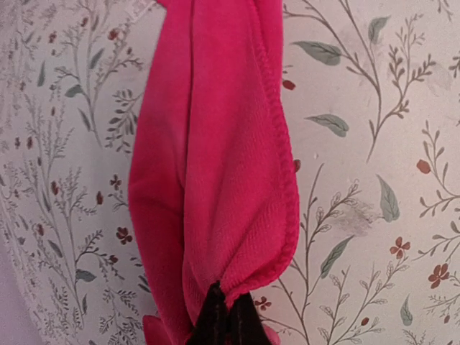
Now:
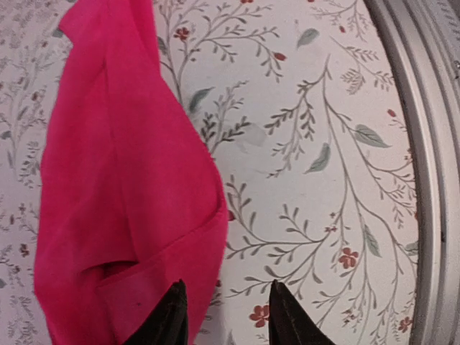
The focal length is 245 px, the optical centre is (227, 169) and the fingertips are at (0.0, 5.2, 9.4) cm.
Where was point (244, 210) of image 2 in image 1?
[438, 161]
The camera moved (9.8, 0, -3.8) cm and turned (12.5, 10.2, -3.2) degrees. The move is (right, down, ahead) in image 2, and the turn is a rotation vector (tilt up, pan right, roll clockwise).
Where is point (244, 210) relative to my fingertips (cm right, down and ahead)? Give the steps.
Same point in image 1: (438, 161)
Lens distortion: too large to triangulate
Estimated depth ≈ 17.2 cm
Right of the camera = (x - centre x) × depth / focal length = (244 - 227) × 17.2 / 245 = 1.2 cm
Down from the camera = (y - centre y) × depth / focal length = (210 - 169) × 17.2 / 245 = 2.9 cm
Offset = (right, down, depth) - fingertips = (1.2, 2.9, 17.2) - (0.0, 5.2, 9.4) = (1.2, -2.3, 7.8) cm
Between the fingers? no
